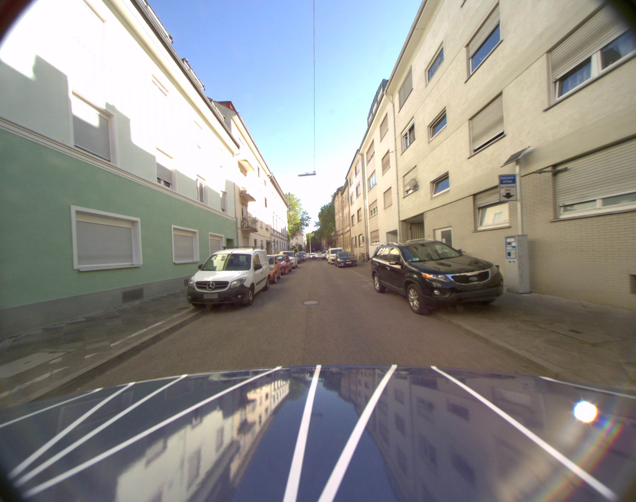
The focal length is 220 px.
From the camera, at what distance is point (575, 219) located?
5189mm

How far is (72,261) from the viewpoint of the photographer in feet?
18.4

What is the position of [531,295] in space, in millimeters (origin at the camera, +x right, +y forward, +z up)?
(5857, 6161, -1160)

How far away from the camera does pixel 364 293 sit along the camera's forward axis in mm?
8709

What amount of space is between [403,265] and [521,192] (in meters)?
3.84

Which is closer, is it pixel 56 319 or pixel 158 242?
pixel 56 319

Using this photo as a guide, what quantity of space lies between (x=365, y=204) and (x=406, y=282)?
20593 millimetres

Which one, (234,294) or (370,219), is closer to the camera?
(234,294)

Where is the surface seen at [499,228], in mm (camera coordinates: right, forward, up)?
(5875, 7275, 808)

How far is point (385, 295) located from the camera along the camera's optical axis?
8.26 metres

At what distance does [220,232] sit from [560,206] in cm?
1520

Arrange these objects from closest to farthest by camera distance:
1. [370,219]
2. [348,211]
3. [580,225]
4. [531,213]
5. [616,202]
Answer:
[616,202] → [580,225] → [531,213] → [370,219] → [348,211]

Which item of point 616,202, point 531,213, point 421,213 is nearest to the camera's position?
point 616,202

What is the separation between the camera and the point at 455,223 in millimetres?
9353

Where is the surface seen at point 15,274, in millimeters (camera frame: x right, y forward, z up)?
(-6205, 4556, -436)

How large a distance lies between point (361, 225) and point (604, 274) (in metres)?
22.3

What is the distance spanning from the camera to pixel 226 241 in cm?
1536

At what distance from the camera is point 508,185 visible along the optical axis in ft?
20.1

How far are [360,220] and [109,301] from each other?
2496 centimetres

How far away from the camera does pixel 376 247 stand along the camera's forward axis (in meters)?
21.6

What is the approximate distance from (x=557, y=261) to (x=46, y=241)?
12075 millimetres

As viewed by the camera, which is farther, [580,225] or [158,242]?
[158,242]

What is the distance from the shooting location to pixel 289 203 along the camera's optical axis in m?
49.9
